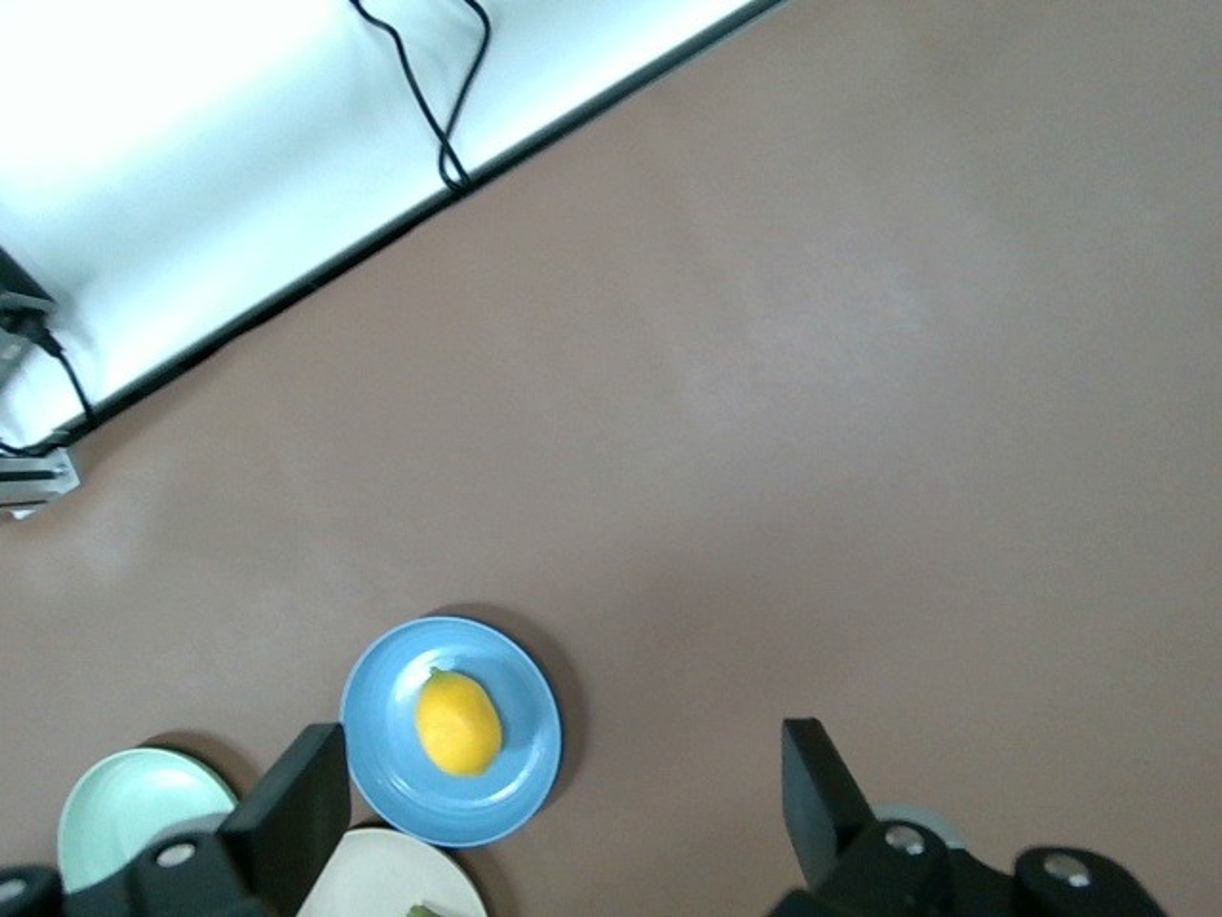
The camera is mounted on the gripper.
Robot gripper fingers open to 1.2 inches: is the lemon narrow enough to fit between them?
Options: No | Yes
No
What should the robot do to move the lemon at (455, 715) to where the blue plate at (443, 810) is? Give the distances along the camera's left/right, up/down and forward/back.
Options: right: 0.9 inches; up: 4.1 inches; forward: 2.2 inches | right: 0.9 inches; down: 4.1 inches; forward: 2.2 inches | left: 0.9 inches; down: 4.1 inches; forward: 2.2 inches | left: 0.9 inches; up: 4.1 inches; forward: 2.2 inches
left: 0.9 inches; down: 4.1 inches; forward: 2.2 inches
